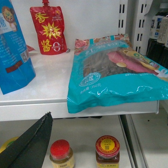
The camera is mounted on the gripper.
The move that takes the tool tip to the red-lidded jar @ (62, 154), in its own frame, is 10 cm to the left, 28 cm down and 16 cm forward.
Measured along the approach axis, the fingertips are short of the yellow-capped sauce jar @ (107, 152) by 16 cm.
In this image, the teal snack bag @ (121, 80) sits on the gripper's right.
The forward offset of the teal snack bag @ (121, 80) from the gripper's fingertips along the gripper's axis is 13 cm.
Looking through the wrist camera, the vertical separation between the gripper's forward line and the yellow-capped sauce jar @ (107, 152) is 28 cm down.
